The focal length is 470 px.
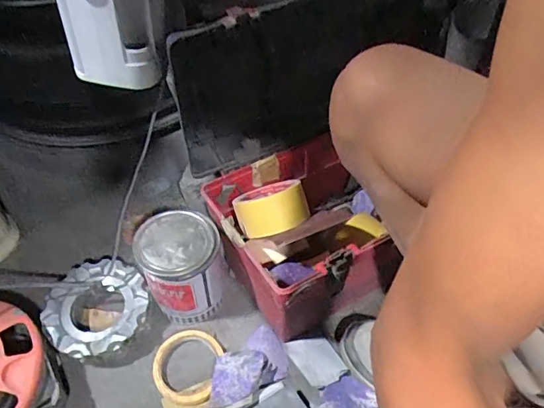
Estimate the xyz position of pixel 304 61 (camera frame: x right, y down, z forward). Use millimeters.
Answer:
(45, -199, 658)

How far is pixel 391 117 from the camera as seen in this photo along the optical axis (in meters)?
0.39

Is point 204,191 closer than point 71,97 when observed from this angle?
Yes

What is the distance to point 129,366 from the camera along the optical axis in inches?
24.19

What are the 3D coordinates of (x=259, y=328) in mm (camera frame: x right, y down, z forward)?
(-18, 170, 641)

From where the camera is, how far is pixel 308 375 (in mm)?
608

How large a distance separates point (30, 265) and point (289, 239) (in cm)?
41.1

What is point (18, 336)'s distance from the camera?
615mm

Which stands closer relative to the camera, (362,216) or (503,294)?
(503,294)

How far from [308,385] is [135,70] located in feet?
1.42

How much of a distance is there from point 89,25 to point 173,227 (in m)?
0.25

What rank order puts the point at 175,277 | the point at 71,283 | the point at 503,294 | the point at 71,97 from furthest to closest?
the point at 71,97, the point at 71,283, the point at 175,277, the point at 503,294

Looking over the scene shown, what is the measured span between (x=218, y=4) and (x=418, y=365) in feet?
1.51

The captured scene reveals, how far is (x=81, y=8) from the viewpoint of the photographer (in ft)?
1.50

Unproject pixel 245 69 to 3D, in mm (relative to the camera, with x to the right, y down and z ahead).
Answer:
(-35, -174, 605)

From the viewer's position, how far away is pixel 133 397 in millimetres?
592

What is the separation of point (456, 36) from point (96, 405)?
0.86 metres

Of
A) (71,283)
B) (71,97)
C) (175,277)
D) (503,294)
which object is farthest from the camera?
(71,97)

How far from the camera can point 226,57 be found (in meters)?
0.55

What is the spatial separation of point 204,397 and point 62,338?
19.1cm

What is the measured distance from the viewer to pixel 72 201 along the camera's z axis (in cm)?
77.0

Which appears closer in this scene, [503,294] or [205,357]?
[503,294]

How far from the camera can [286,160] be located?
25.85 inches
